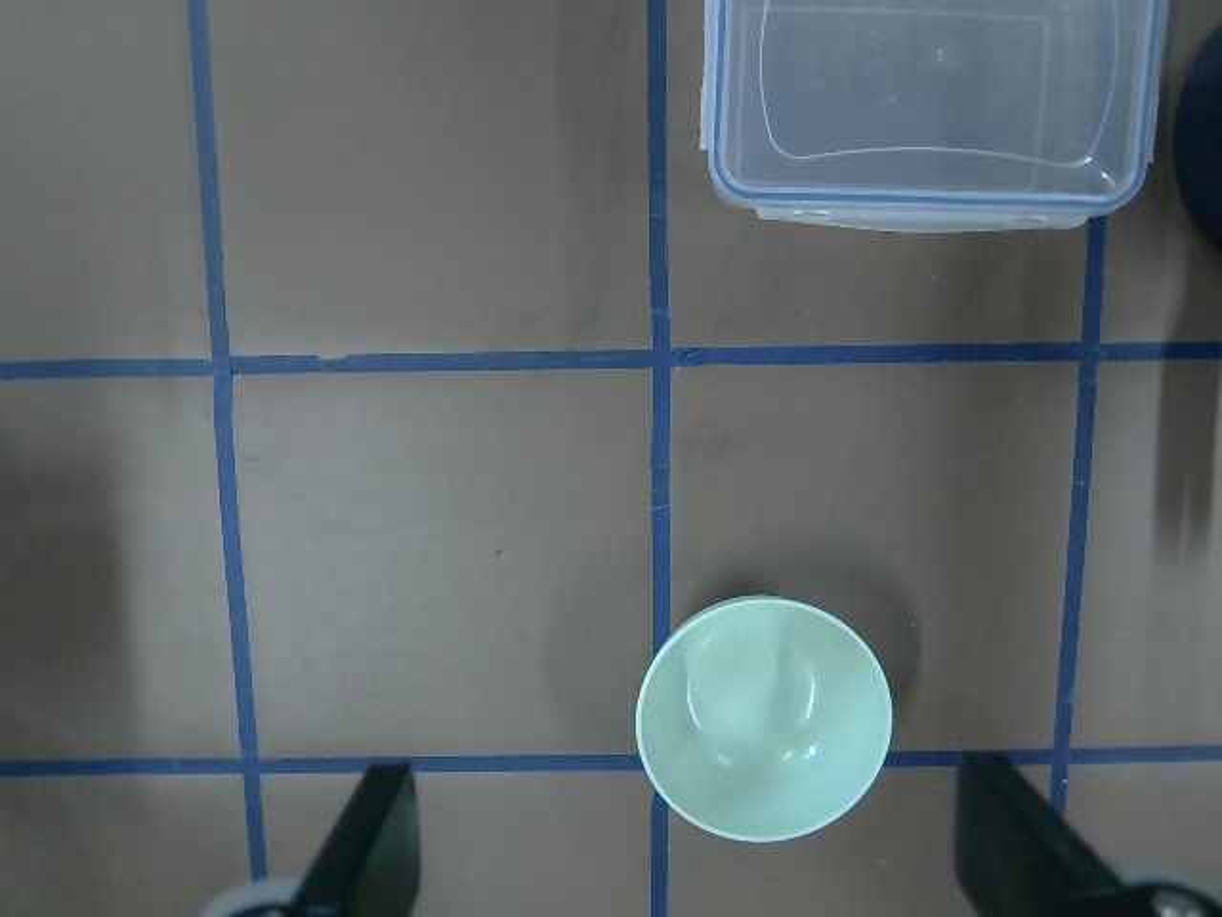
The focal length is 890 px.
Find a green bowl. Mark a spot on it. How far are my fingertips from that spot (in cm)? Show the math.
Where the fingertips would meet: pixel (680, 778), depth ≈ 16.0 cm
Green bowl: pixel (766, 698), depth ≈ 51.8 cm
Ahead = object depth - fingertip depth = 51.8 - 16.0 = 35.8 cm
Right of the fingertips ≈ 7.7 cm
Down from the fingertips ≈ 8.2 cm
Total distance = √(ahead² + right² + down²) = √(35.8² + 7.7² + 8.2²) = 37.5 cm
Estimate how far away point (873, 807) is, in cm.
53.2
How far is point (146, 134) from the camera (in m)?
0.477
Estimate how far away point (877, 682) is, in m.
0.466
